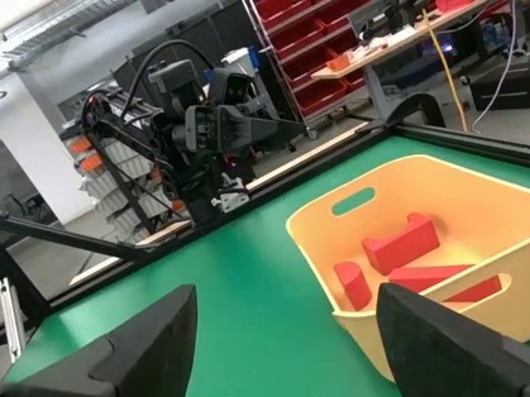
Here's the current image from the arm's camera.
- sideways move to the red block near (400, 248) (mm): 127 right
- the red block near (400, 248) ahead of fingertips along the tool axis (mm): 240
